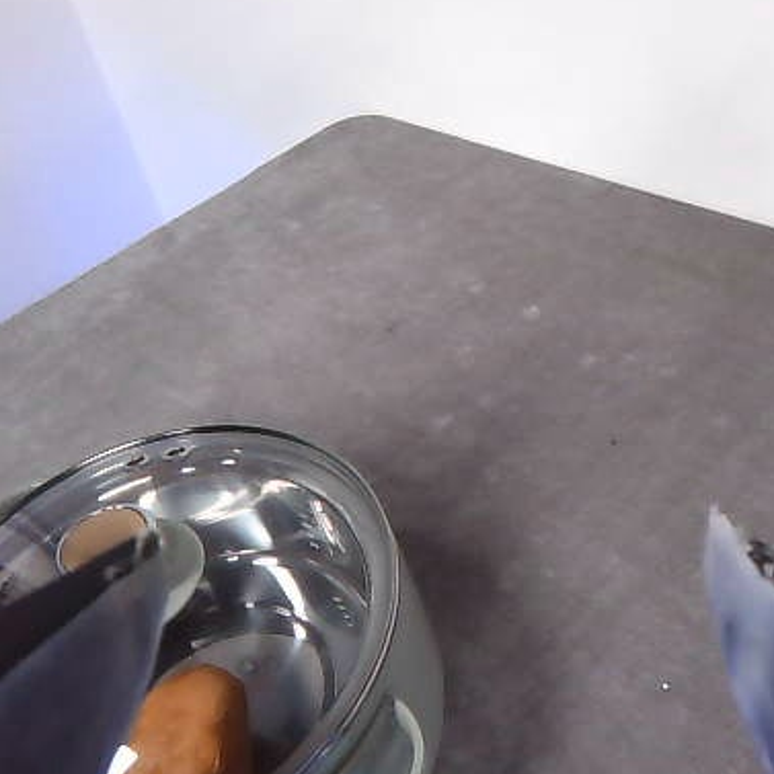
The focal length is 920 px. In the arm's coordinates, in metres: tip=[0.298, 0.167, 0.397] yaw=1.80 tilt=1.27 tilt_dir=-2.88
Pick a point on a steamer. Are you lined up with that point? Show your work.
Steamer: at (366, 711)
Where the gripper would land if lowered vertically: below the picture
Gap right in the picture ≈ -0.054 m
Gap up in the picture ≈ 0.131 m
Picture right, in the arm's axes = (cos(yaw), sin(yaw)) = (cos(1.80), sin(1.80)) = (-0.227, 0.974)
Picture up, in the arm's axes = (-sin(yaw), cos(yaw)) = (-0.974, -0.227)
Move = gap right × picture right + gap up × picture up = -0.054 × (-0.227, 0.974) + 0.131 × (-0.974, -0.227) = (-0.115, -0.082) m
Goal = tip + move = (0.298, 0.167) + (-0.115, -0.082) = (0.183, 0.085) m
Distance to move = √((-0.115)² + (-0.082)²) = 0.141 m
Lined up (within 0.02 m)? 0.141 ≥ 0.02, so no
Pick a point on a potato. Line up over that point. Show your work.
Potato: at (183, 746)
Where the gripper would land if lowered vertically: below the picture
Gap right in the picture ≈ -0.143 m
Gap up in the picture ≈ 0.137 m
Picture right, in the arm's axes = (cos(yaw), sin(yaw)) = (cos(1.80), sin(1.80)) = (-0.227, 0.974)
Picture up, in the arm's axes = (-sin(yaw), cos(yaw)) = (-0.974, -0.227)
Move = gap right × picture right + gap up × picture up = -0.143 × (-0.227, 0.974) + 0.137 × (-0.974, -0.227) = (-0.101, -0.170) m
Goal = tip + move = (0.298, 0.167) + (-0.101, -0.170) = (0.197, -0.003) m
Distance to move = √((-0.101)² + (-0.170)²) = 0.198 m
Lined up already (within 0.02 m)? 0.198 ≥ 0.02, so no
